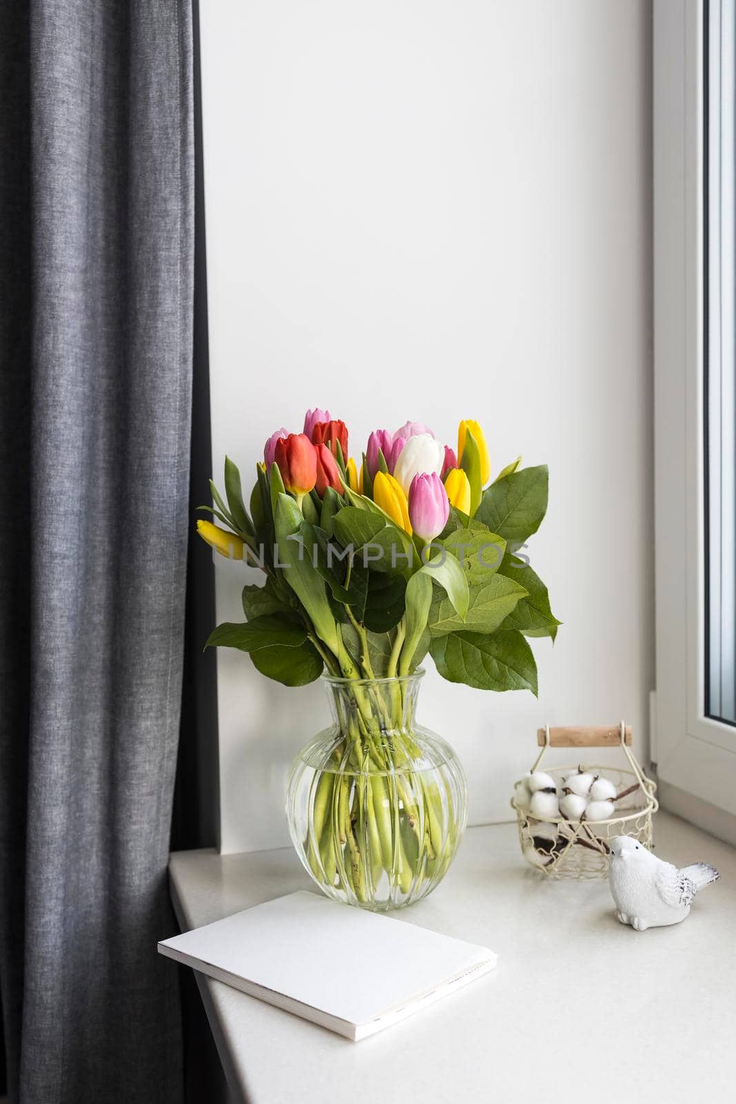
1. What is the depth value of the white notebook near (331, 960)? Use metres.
Somewhere near 0.95 metres.
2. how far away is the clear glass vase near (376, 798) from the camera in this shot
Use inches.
Its depth is about 41 inches.
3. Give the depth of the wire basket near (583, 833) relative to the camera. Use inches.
44 inches from the camera.
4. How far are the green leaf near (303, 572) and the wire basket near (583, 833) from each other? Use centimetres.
Best guess: 35 centimetres.
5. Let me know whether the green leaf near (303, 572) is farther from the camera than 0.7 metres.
Yes.
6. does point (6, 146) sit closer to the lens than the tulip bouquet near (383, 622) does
No.
